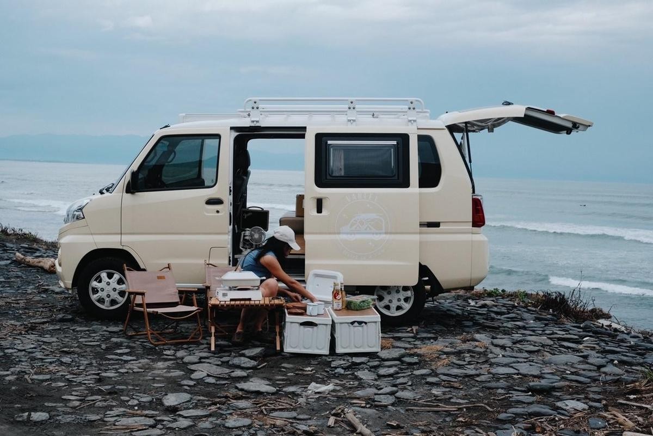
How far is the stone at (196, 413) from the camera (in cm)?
534.8
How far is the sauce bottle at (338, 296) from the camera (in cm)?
743.4
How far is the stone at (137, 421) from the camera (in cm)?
513.3
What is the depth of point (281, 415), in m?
5.332
